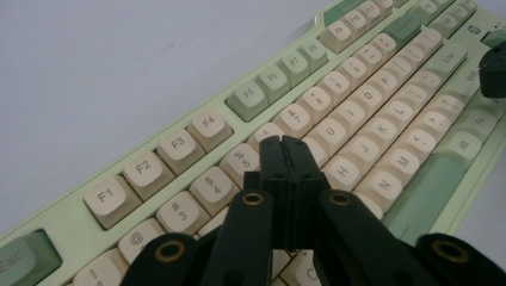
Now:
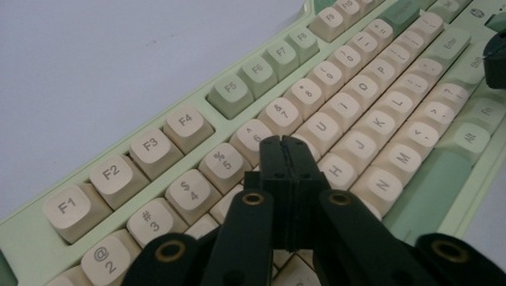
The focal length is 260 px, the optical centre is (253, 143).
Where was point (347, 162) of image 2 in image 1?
[353, 164]
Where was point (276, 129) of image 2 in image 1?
[289, 132]
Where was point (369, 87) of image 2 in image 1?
[373, 96]
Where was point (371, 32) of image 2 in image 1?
[376, 45]
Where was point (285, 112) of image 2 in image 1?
[298, 117]
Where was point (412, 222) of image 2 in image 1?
[410, 218]
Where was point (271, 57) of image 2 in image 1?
[285, 66]
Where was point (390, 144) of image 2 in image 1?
[392, 149]
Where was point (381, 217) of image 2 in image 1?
[381, 216]
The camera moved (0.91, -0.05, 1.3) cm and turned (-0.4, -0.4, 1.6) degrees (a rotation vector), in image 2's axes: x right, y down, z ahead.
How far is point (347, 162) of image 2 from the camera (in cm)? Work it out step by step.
Match in image 1: (353, 164)
Lens distortion: small
Corrected for the turn = (353, 164) rotated by (0.4, 0.4, -1.6) degrees = (356, 159)
Parallax in x = 356 - 347 = 9 px, too small to triangulate
Depth: about 11.9 cm
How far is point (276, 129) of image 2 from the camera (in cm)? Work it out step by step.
Match in image 1: (289, 132)
Lens distortion: small
Corrected for the turn = (289, 132) rotated by (0.4, 0.4, -1.6) degrees = (291, 129)
Parallax in x = 291 - 276 = 15 px
Pixels from centre = 291 - 253 = 38 px
Depth = (focal length * move right - pixels from centre * move ahead) / parallax = (260 * 0.91 - 38 * 1.3) / 15 = (236.6 - 49.4) / 15 = 187.2 / 15 = 12.5 cm
